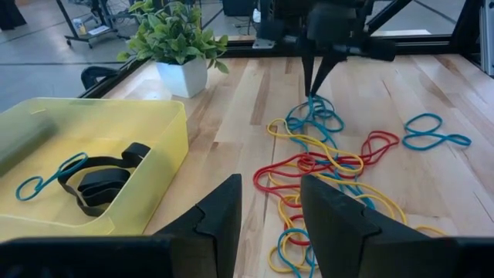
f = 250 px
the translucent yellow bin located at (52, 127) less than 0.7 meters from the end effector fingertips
yes
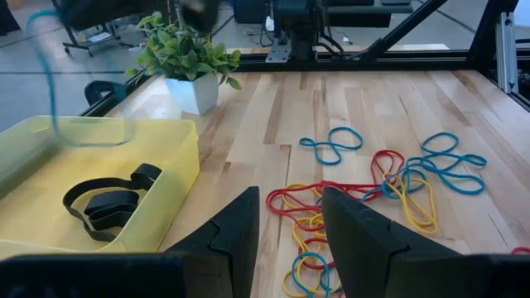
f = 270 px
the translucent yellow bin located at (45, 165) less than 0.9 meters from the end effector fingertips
yes
